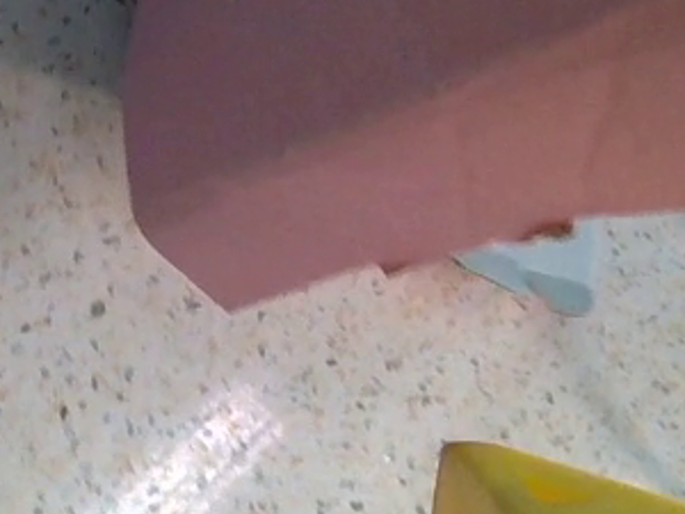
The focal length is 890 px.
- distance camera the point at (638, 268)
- 0.329 meters.
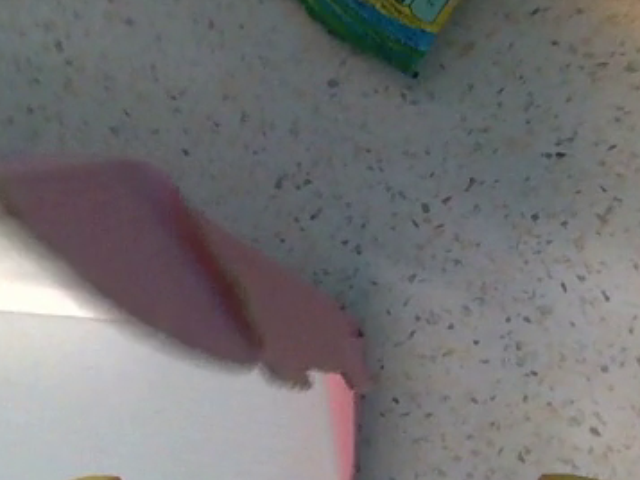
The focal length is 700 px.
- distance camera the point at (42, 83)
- 0.252 meters.
